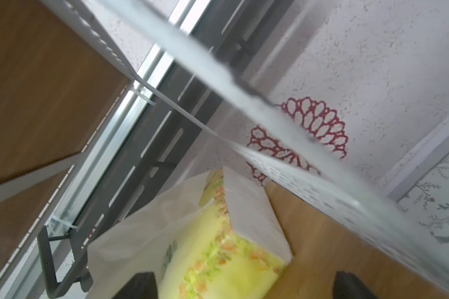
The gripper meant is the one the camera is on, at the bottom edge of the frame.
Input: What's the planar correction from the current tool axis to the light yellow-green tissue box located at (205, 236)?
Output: Left 2.5 cm and down 3.1 cm
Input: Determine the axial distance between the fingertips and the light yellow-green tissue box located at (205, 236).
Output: 5.5 cm
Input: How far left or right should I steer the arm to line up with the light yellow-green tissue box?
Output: Left 2.5 cm
